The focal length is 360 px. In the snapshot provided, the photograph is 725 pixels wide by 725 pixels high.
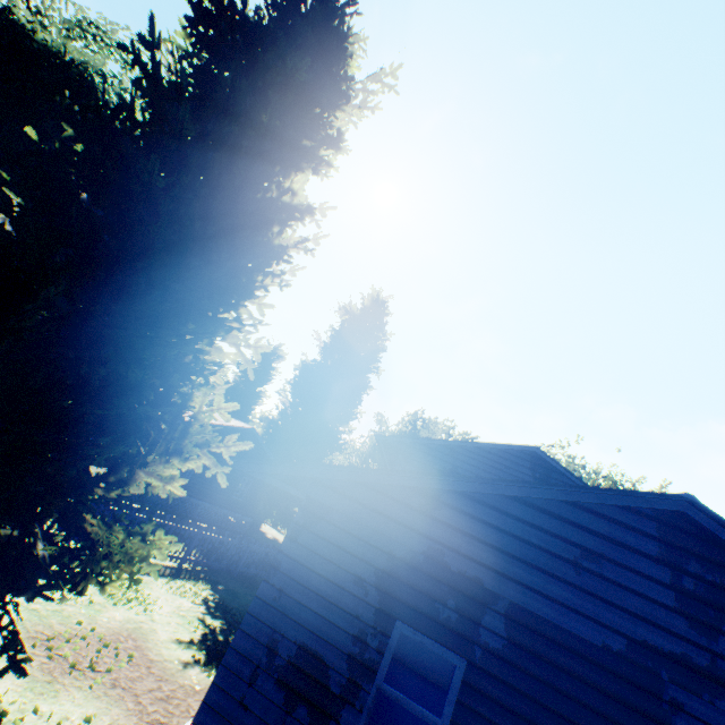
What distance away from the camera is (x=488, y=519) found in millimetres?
5688

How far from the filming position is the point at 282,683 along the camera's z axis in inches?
200

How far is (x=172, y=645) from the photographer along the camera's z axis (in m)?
8.83

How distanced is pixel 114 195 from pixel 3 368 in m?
3.12

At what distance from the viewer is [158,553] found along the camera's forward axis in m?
6.50

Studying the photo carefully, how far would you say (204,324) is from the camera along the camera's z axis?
708 cm

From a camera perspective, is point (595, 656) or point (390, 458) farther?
point (390, 458)

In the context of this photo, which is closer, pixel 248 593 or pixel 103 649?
pixel 103 649

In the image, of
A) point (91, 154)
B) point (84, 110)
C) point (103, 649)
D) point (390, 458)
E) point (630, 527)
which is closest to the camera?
point (630, 527)

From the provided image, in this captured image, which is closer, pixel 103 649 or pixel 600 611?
pixel 600 611

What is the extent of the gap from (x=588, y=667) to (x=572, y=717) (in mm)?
597

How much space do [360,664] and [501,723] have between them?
189 cm

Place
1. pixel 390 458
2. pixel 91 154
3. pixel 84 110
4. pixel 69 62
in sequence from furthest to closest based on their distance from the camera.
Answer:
pixel 69 62 → pixel 390 458 → pixel 91 154 → pixel 84 110

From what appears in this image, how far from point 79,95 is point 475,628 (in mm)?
44522

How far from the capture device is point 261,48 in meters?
8.40

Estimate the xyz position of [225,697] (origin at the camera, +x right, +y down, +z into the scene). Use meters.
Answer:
(-1.92, 4.70, 5.09)

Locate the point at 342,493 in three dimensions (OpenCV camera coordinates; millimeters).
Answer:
(-336, 2216, 6141)

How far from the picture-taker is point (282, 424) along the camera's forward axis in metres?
31.5

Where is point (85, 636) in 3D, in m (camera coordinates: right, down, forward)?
(-5.72, 5.65, 7.49)

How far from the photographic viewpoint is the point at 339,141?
368 inches

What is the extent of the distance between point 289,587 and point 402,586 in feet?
5.73

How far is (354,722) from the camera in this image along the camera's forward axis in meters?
4.80

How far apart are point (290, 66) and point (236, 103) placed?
1.41 m
